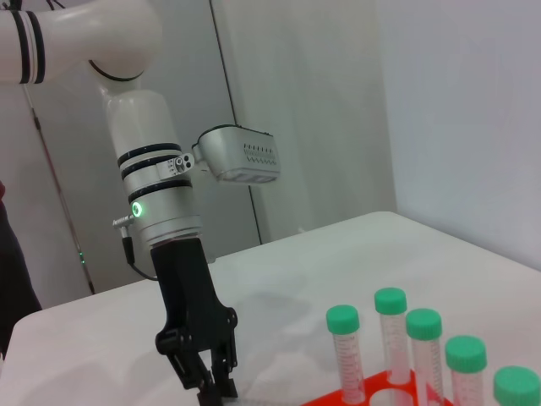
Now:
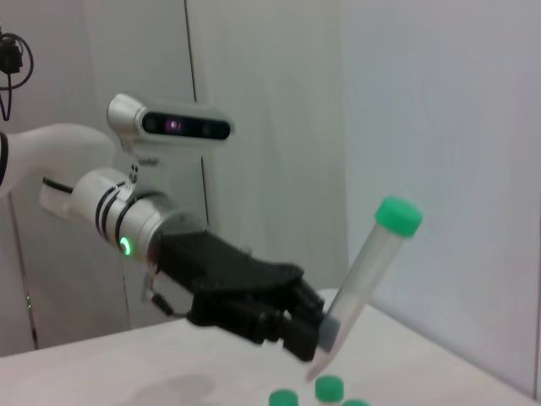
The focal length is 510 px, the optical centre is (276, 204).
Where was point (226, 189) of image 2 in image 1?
[257, 122]
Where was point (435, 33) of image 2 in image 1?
out of view
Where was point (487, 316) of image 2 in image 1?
out of view
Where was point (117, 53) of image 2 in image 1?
out of view
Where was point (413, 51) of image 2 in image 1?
out of view
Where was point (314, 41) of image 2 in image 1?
out of view
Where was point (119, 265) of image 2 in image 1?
hidden
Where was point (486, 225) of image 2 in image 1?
out of view
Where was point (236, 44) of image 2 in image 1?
out of view
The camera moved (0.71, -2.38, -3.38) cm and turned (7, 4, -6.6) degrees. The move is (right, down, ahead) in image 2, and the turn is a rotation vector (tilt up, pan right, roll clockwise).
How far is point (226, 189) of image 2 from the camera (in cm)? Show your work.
In image 1: (257, 122)
Lens distortion: small
With the camera's turn undone = (257, 122) rotated by (-7, -4, 6.6) degrees = (228, 181)
Shift in y = 181 - 189 = -8 px, too small to triangulate
Depth: about 154.2 cm
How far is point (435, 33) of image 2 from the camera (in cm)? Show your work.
In image 1: out of view, so can't triangulate
Depth: about 61.4 cm
